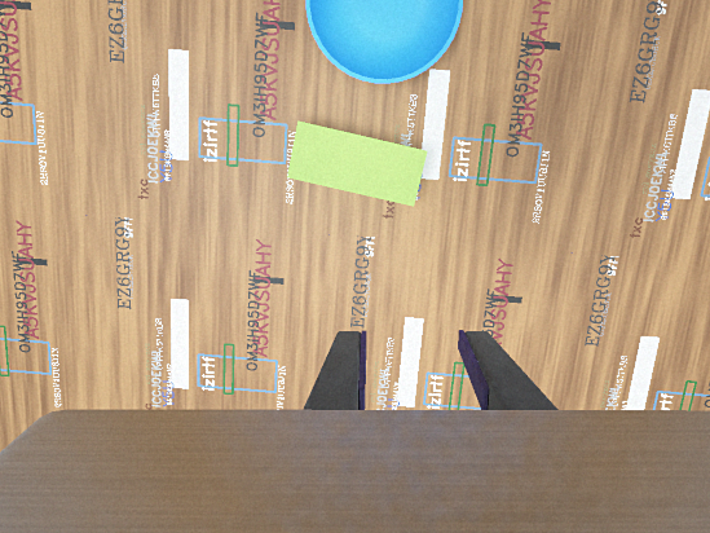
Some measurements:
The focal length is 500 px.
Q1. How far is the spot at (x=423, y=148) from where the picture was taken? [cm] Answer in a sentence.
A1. That's 40.3 cm.

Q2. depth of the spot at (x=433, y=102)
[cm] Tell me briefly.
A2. Depth: 39.4 cm.

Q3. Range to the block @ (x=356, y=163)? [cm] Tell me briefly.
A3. Maybe 37.7 cm.

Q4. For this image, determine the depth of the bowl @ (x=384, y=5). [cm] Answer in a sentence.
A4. The depth is 37.5 cm.

